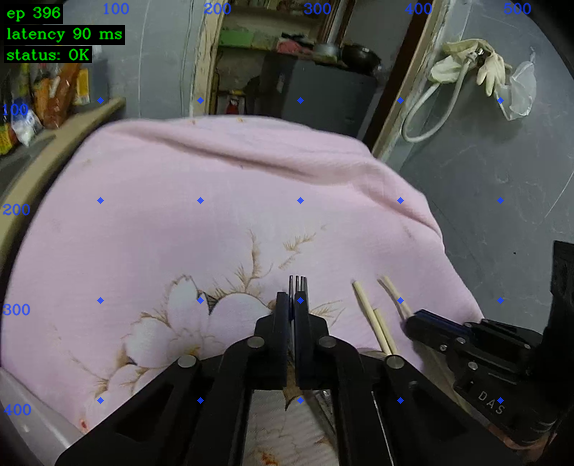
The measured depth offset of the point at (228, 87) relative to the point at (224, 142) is 1166 millimetres.
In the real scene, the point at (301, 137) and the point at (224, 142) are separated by 104 millimetres, point to point.
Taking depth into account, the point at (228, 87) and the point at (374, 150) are 1301 millimetres apart.
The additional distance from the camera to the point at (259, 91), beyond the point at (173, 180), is 962 millimetres.
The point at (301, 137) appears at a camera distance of 266 millimetres.
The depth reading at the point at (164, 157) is 199 millimetres.
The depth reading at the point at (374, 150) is 834 millimetres.
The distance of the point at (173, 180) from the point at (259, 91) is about 1314 millimetres.
